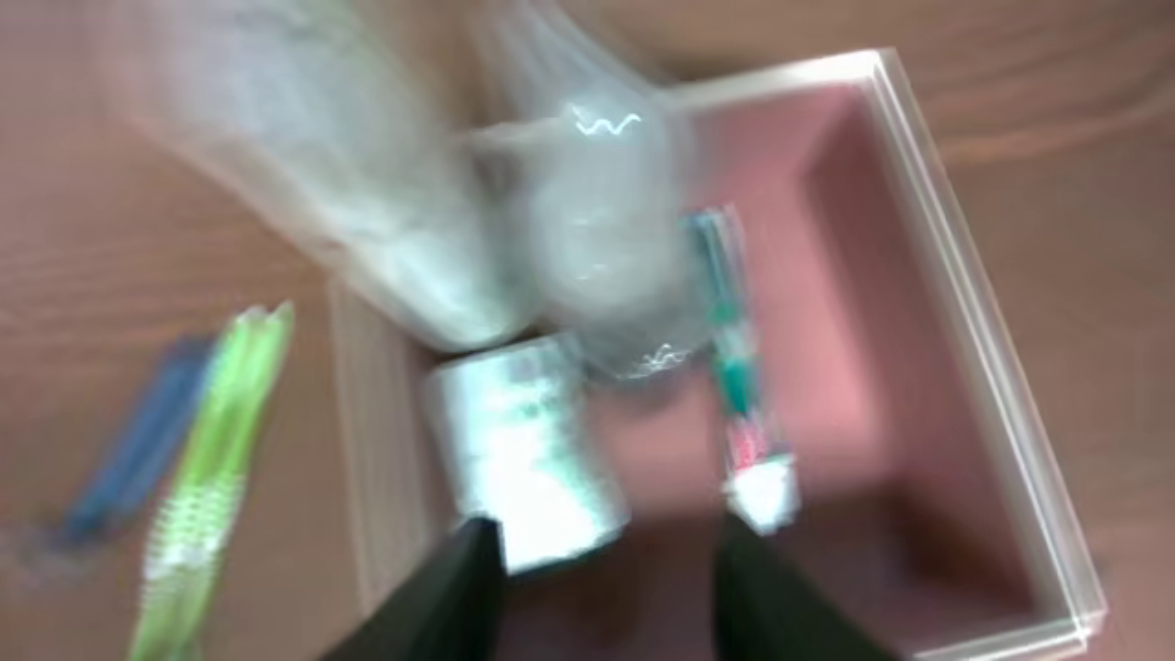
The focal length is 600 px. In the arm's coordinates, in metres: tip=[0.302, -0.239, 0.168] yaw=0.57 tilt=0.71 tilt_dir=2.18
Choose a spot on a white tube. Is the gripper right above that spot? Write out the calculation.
White tube: at (524, 450)
Going straight down, the gripper lands at: (600, 511)
Gap right in the image ≈ -0.030 m
Gap up in the image ≈ 0.023 m
Image right, in the arm's axes = (cos(yaw), sin(yaw)) = (cos(0.57), sin(0.57)) = (0.842, 0.540)
Image up, in the arm's axes = (-sin(yaw), cos(yaw)) = (-0.540, 0.842)
Move = gap right × image right + gap up × image up = -0.030 × (0.842, 0.540) + 0.023 × (-0.540, 0.842) = (-0.038, 0.003) m
Target = tip + move = (0.302, -0.239) + (-0.038, 0.003) = (0.264, -0.236) m
Length of the move = √((-0.038)² + 0.003²) = 0.038 m
Lined up (within 0.02 m)? 0.038 ≥ 0.02, so no
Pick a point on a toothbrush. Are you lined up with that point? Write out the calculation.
Toothbrush: at (210, 487)
Going straight down, the gripper lands at: (600, 511)
Gap right in the image ≈ -0.185 m
Gap up in the image ≈ 0.007 m
Image right, in the arm's axes = (cos(yaw), sin(yaw)) = (cos(0.57), sin(0.57)) = (0.842, 0.540)
Image up, in the arm's axes = (-sin(yaw), cos(yaw)) = (-0.540, 0.842)
Move = gap right × image right + gap up × image up = -0.185 × (0.842, 0.540) + 0.007 × (-0.540, 0.842) = (-0.160, -0.094) m
Target = tip + move = (0.302, -0.239) + (-0.160, -0.094) = (0.142, -0.333) m
Length of the move = √((-0.160)² + (-0.094)²) = 0.186 m
Lined up (within 0.02 m)? 0.186 ≥ 0.02, so no
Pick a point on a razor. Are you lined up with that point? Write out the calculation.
Razor: at (127, 458)
Going straight down, the gripper lands at: (600, 511)
Gap right in the image ≈ -0.229 m
Gap up in the image ≈ 0.020 m
Image right, in the arm's axes = (cos(yaw), sin(yaw)) = (cos(0.57), sin(0.57)) = (0.842, 0.540)
Image up, in the arm's axes = (-sin(yaw), cos(yaw)) = (-0.540, 0.842)
Move = gap right × image right + gap up × image up = -0.229 × (0.842, 0.540) + 0.020 × (-0.540, 0.842) = (-0.204, -0.107) m
Target = tip + move = (0.302, -0.239) + (-0.204, -0.107) = (0.098, -0.346) m
Length of the move = √((-0.204)² + (-0.107)²) = 0.230 m
Lined up (within 0.02 m)? 0.230 ≥ 0.02, so no
